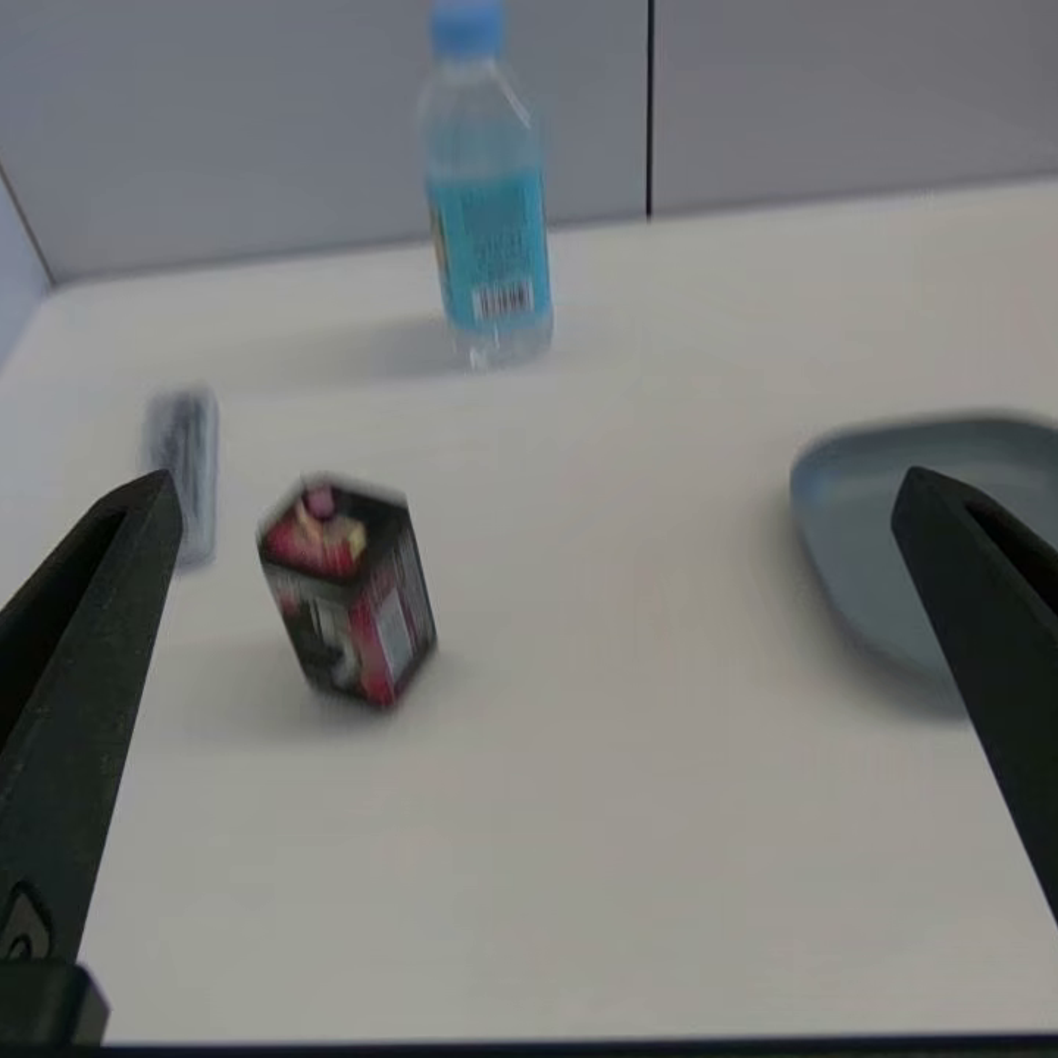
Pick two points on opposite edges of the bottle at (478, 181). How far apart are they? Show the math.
Actual span ~ 5.5 cm
Opposite edges: (426, 188), (541, 174)
Span in the image = sqrt((541 - 426)**2 + (188 - 174)**2) = 116 px
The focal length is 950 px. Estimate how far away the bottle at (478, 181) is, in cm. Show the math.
Depth = focal length * actual span / span in the image = 950 * 5.5 / 116 = 45.0 cm
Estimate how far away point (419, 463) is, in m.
0.470
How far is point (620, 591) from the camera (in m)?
0.398
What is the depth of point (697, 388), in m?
0.487
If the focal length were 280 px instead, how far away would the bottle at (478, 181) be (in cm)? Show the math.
Depth = focal length * actual span / span in the image = 280 * 5.5 / 116 = 13.3 cm
